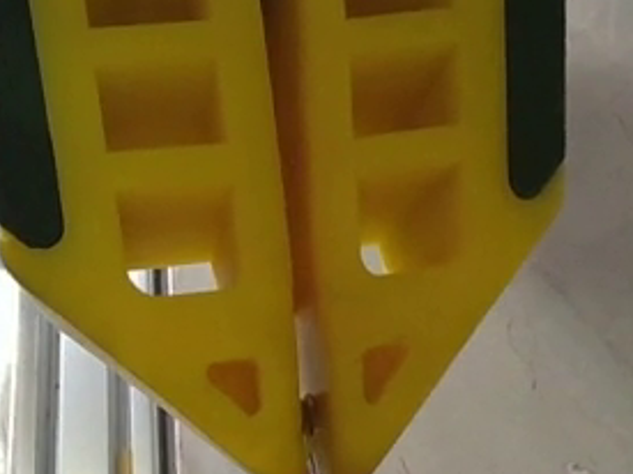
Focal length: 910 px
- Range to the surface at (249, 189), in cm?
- Looks like 8.1 cm.
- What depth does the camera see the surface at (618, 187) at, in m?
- Its depth is about 0.436 m.
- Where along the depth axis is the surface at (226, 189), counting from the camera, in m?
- Estimated at 0.081 m.
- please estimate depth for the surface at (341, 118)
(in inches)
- The depth is 3.2 in.
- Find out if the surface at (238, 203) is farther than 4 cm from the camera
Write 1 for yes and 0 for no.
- 1
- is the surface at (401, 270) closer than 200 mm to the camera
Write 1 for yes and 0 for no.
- 1
